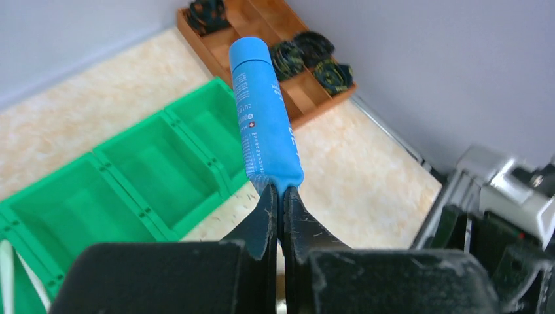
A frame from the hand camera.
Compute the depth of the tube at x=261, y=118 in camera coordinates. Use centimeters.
Around 16.8cm.
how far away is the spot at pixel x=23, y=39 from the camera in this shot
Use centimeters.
Looks like 43.2cm.
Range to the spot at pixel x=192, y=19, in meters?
Roughly 0.589m.
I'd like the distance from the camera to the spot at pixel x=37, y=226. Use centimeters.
Approximately 38.6cm.
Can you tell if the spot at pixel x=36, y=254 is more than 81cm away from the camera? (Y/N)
N.
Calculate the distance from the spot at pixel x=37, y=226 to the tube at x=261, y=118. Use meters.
Somewhere around 0.409m.
